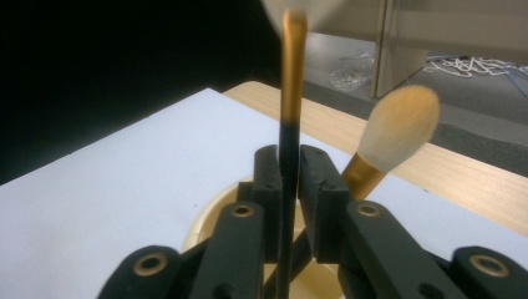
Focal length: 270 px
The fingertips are 13.3 cm off the tabletop.
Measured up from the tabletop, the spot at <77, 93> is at 6.1 cm.
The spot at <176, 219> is 0.0 cm above the tabletop.
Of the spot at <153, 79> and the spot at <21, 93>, the spot at <21, 93> is higher.
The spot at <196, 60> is 3.7 cm above the tabletop.
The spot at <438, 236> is 0.0 cm above the tabletop.
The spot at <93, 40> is 12.2 cm above the tabletop.
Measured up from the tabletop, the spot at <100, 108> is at 2.9 cm.
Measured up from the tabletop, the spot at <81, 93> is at 5.9 cm.
